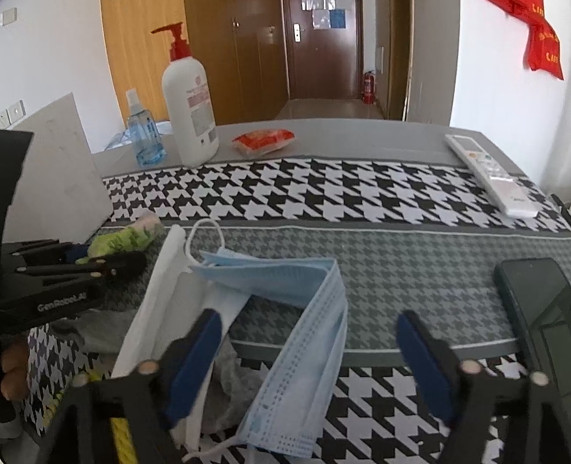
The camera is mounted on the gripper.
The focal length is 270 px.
Operator: How far is the grey cloth near <225, 385> located from the white mask near <157, 293>?
Options: 0.15 m | 0.10 m | 0.06 m
Robot: 0.06 m
Operator: How far into the scene is the white mask near <157, 293>, counting from the camera?
Options: 0.09 m | 0.31 m | 0.21 m | 0.14 m
Robot: 0.14 m
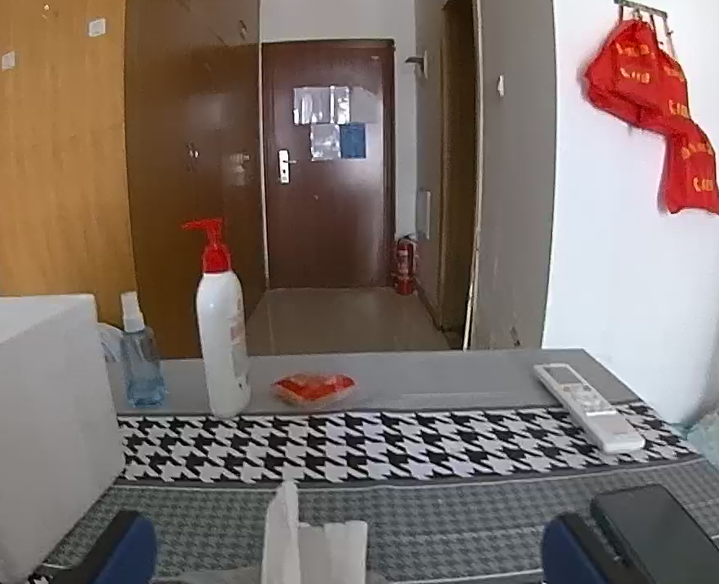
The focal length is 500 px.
Operator: How far is the pump bottle near <221, 326> located from the black phone near <672, 555>?
Options: 0.27 m | 0.43 m
Robot: 0.43 m
Operator: How far into the scene is the orange packet near <309, 387>, counting from the camera?
Options: 0.50 m | 0.81 m
Robot: 0.50 m
